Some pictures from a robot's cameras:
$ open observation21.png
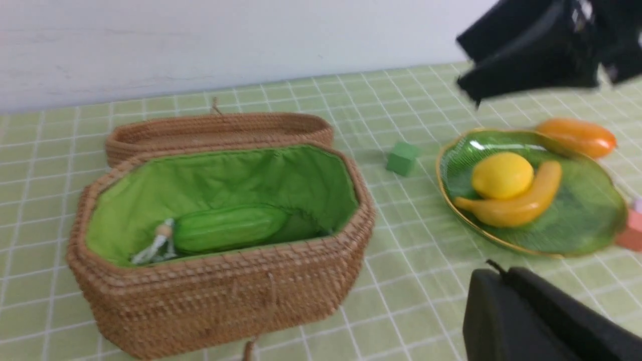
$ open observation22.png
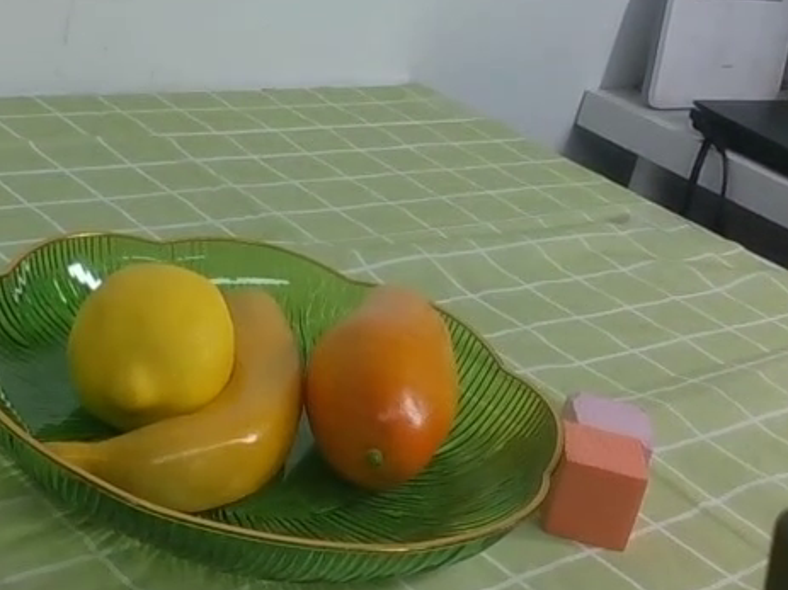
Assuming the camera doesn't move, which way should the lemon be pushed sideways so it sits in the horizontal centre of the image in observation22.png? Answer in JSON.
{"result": "right"}

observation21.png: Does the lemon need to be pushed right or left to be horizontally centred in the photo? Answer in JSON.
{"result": "left"}

